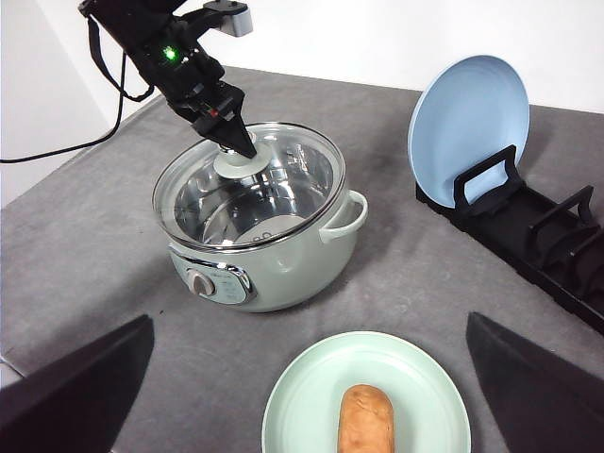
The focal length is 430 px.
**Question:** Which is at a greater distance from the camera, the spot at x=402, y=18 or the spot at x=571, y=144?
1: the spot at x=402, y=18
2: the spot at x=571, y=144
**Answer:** 1

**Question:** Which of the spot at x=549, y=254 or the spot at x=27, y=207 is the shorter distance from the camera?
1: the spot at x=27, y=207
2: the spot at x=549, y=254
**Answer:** 2

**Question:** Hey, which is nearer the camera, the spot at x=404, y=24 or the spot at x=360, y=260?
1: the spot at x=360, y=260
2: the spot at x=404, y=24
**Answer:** 1

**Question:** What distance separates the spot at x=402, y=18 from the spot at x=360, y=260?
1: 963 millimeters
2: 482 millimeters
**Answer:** 2

